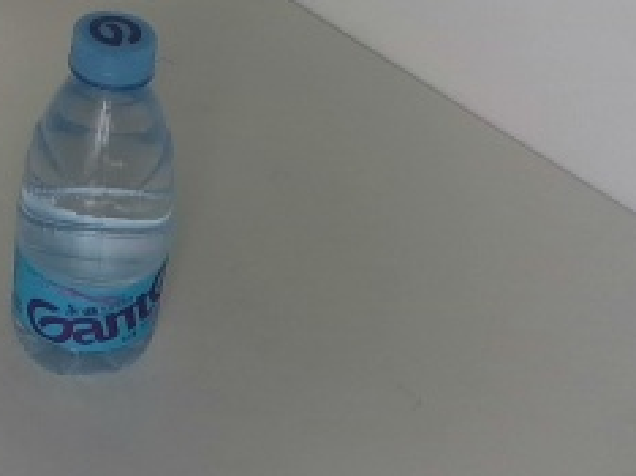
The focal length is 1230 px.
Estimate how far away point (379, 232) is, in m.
0.664
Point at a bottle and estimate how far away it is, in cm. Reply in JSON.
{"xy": [96, 180], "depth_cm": 46.2}
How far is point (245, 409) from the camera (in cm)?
56.0
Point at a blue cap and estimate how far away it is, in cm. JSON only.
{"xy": [115, 44], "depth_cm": 44.4}
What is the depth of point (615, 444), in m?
0.576
